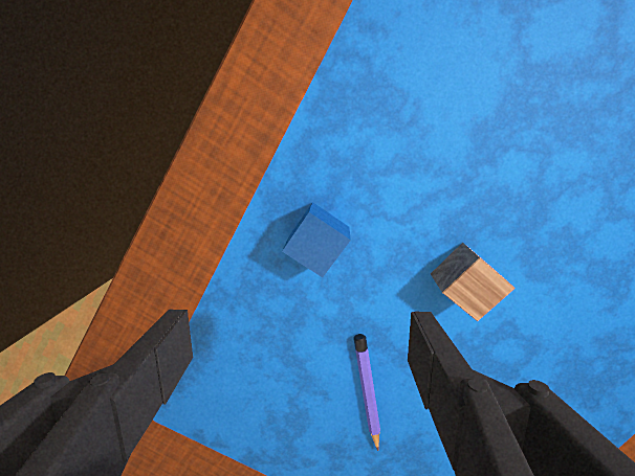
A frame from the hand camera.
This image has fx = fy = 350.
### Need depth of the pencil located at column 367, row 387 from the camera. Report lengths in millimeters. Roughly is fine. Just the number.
287

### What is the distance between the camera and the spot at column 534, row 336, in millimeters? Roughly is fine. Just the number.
276

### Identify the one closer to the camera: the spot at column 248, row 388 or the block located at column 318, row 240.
block located at column 318, row 240

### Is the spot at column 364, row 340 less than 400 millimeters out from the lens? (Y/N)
Y

